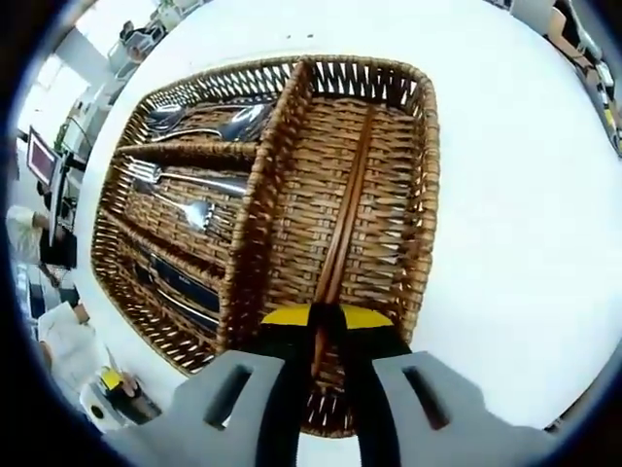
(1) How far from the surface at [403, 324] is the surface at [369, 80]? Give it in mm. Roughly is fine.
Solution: Approximately 160 mm
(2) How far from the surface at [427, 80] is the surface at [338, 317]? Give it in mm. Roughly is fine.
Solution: Approximately 157 mm
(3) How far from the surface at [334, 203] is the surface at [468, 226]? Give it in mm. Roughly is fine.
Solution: Approximately 104 mm
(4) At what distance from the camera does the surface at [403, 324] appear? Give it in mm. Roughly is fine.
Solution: Approximately 81 mm
